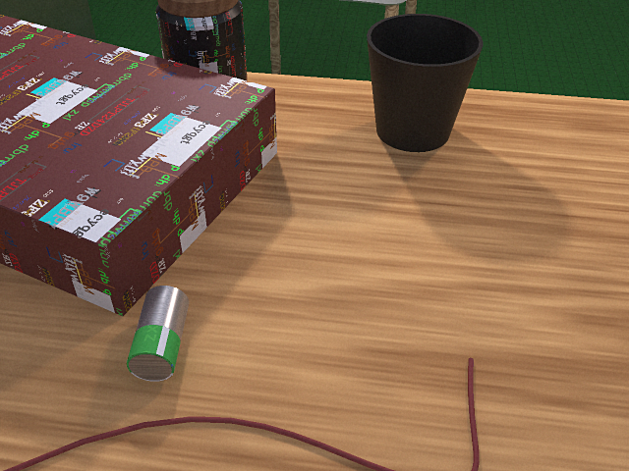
Depth-wise, the spot at pixel column 109, row 56 or the spot at pixel column 107, row 432: which comes first?
Answer:
The spot at pixel column 107, row 432.
Depth-wise, the cup at column 420, row 89 or the battery at column 158, row 334: which comes first?
Answer:
The battery.
Depth-wise, the spot at pixel column 223, row 77 or the spot at pixel column 95, row 36: which comes first?
Answer:
The spot at pixel column 223, row 77.
